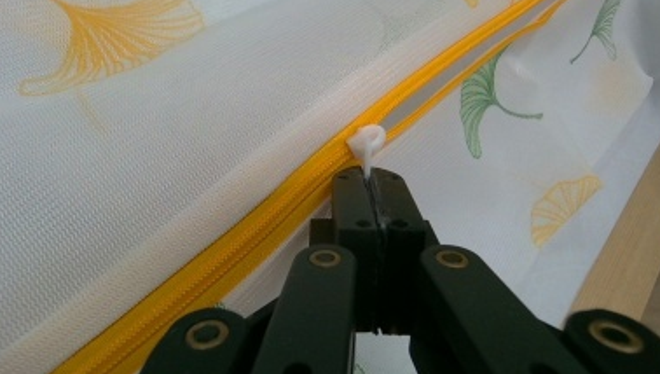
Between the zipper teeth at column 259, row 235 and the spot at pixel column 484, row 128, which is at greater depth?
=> spot at pixel column 484, row 128
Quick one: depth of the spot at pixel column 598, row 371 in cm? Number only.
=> 5.1
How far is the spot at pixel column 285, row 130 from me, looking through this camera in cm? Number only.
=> 11.4
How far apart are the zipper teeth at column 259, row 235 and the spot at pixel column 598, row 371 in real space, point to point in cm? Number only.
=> 7.6
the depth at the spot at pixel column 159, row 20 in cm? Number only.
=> 12.0
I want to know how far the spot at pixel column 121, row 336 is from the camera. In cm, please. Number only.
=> 8.3
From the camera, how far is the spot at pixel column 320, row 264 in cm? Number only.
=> 7.2
